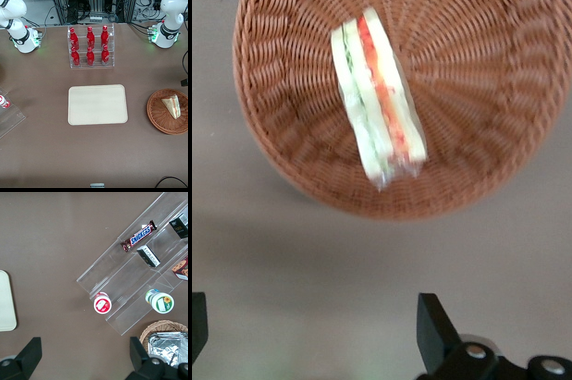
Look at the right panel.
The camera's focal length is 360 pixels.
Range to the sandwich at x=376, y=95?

It's about 11in away.

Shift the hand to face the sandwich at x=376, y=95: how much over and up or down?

Approximately 2in right and 4in up.

